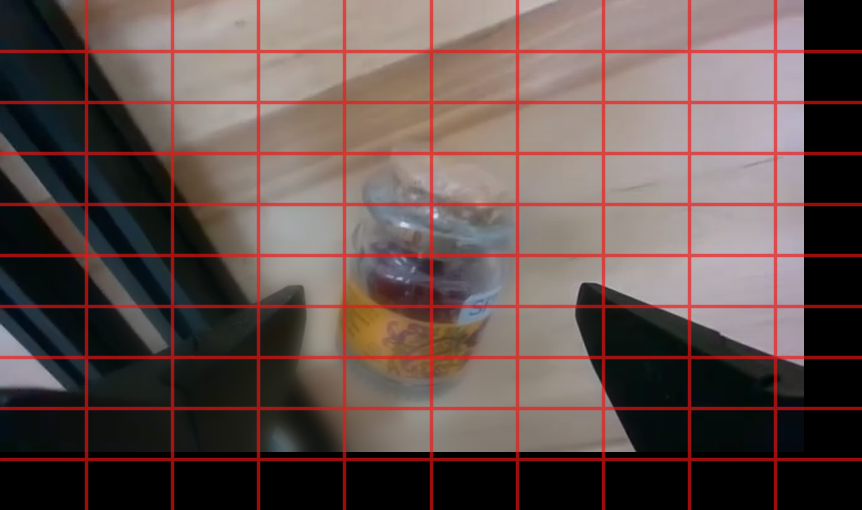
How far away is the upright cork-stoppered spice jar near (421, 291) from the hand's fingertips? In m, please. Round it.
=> About 0.01 metres.
